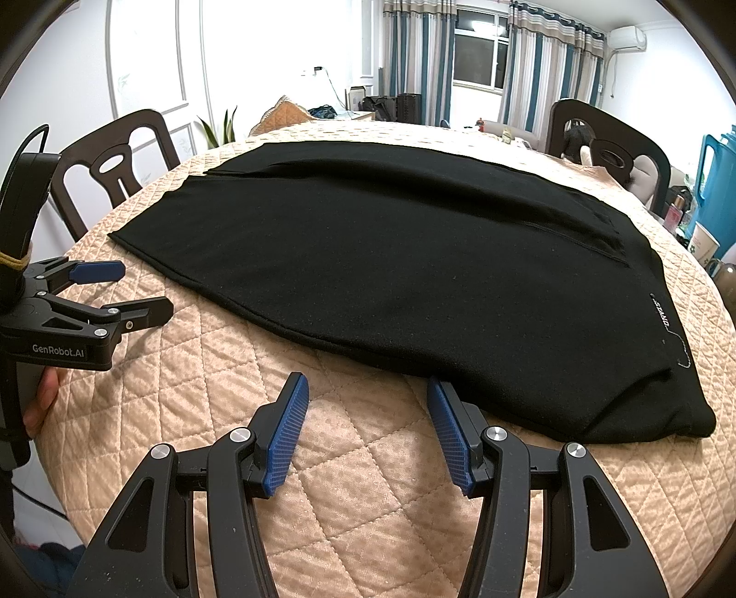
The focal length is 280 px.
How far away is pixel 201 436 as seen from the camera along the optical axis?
0.105 m

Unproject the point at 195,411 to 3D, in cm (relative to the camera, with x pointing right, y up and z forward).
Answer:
(-8.2, -4.9, 11.4)

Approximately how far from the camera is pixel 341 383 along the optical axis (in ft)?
0.418

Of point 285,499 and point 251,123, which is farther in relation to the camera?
point 251,123

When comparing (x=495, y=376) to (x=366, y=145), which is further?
(x=366, y=145)

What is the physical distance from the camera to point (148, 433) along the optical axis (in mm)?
101

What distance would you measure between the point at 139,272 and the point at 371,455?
0.767 feet

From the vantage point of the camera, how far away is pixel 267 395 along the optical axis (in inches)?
4.81

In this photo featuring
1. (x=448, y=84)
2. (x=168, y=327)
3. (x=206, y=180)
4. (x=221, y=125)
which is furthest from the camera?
(x=448, y=84)

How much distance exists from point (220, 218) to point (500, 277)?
241mm

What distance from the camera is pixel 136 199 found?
0.325 meters

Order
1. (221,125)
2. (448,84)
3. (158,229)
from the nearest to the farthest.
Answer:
(158,229) → (221,125) → (448,84)

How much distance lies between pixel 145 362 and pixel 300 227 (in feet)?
0.489

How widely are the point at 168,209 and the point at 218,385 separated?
0.902ft

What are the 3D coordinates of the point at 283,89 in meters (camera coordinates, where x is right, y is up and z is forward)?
(-0.649, 1.779, 1.698)

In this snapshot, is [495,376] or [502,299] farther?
[502,299]

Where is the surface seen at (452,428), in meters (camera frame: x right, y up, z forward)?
(0.029, -0.039, 0.085)

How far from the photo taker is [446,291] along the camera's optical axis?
0.155 m

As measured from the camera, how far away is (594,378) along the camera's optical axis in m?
0.110

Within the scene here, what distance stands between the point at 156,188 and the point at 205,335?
391 mm

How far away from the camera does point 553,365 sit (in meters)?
0.119

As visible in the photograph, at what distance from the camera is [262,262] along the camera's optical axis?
7.10 inches

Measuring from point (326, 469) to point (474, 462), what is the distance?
0.196ft
